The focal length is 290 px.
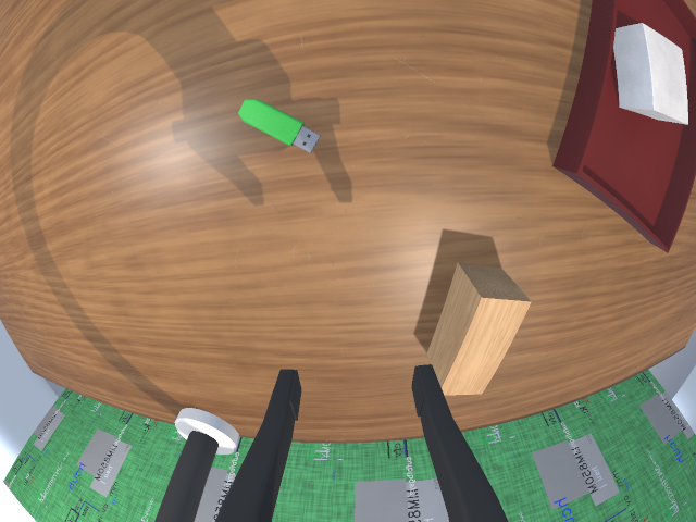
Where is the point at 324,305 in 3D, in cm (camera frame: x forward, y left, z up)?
(21.0, 1.7, -3.3)

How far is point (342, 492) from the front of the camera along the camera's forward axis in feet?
1.063

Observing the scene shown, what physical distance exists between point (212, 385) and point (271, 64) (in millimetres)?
298

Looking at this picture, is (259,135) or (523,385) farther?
(523,385)

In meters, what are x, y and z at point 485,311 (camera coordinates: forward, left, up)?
(0.154, -0.081, -0.030)

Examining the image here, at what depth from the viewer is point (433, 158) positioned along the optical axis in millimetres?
162

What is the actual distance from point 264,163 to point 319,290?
96 millimetres

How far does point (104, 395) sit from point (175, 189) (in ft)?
1.375

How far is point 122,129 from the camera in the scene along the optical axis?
0.500ft

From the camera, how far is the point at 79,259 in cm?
20.3

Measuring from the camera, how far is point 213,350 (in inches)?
9.38

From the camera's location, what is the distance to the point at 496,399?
0.261m

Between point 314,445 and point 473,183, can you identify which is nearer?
point 473,183

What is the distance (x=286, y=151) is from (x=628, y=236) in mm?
302

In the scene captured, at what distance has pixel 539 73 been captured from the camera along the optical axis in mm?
130

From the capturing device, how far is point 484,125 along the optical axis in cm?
15.0

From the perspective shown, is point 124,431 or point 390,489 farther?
point 124,431
